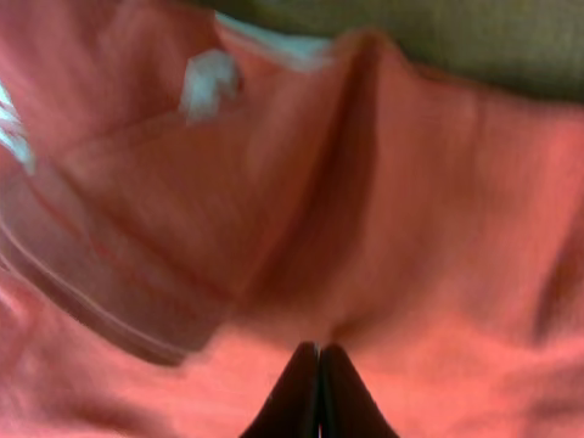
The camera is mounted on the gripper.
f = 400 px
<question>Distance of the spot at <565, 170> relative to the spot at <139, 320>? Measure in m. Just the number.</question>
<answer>0.135</answer>
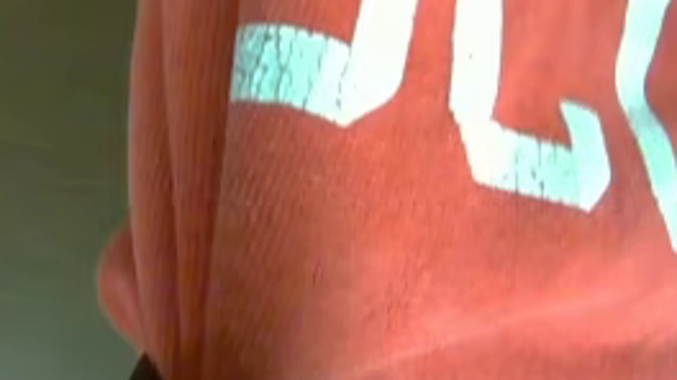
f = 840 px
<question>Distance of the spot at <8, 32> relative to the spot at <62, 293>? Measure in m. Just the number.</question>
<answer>0.060</answer>
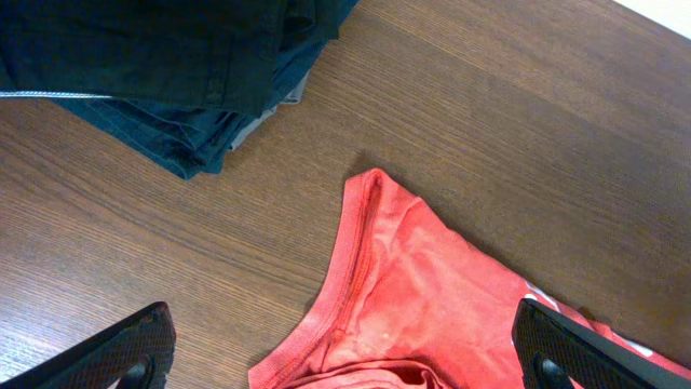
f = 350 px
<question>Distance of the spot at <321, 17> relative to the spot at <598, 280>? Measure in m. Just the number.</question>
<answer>0.354</answer>
